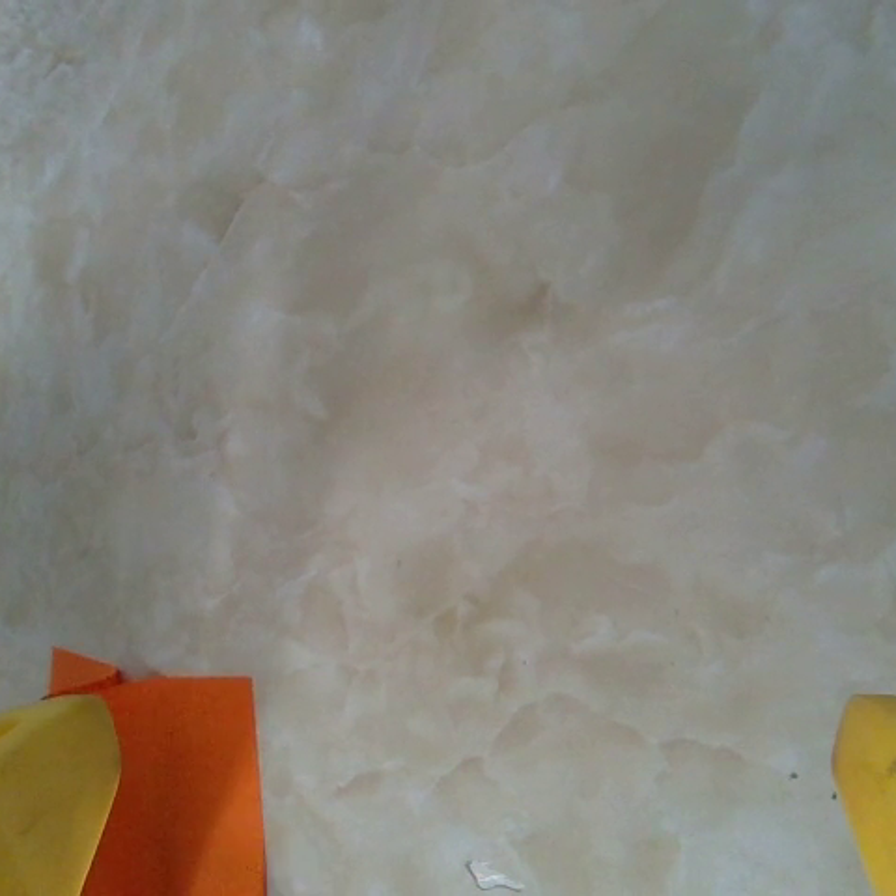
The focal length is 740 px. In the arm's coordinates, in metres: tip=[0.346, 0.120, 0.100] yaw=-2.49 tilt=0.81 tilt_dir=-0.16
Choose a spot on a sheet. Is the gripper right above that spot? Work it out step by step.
Sheet: at (183, 784)
Going straight down, the gripper lands at: (708, 641)
Error right in the image ≈ -0.195 m
Error up in the image ≈ -0.068 m
Image right, in the arm's axes = (cos(yaw), sin(yaw)) = (cos(-2.49), sin(-2.49)) = (-0.795, -0.606)
Image up, in the arm's axes = (-sin(yaw), cos(yaw)) = (0.606, -0.795)
Move = error right × image right + error up × image up = -0.195 × (-0.795, -0.606) + (-0.068) × (0.606, -0.795) = (0.114, 0.172) m
Goal = tip + move = (0.346, 0.120) + (0.114, 0.172) = (0.460, 0.292) m
Distance to move = √(0.114² + 0.172²) = 0.206 m
Lined up (within 0.02 m)? 0.206 ≥ 0.02, so no
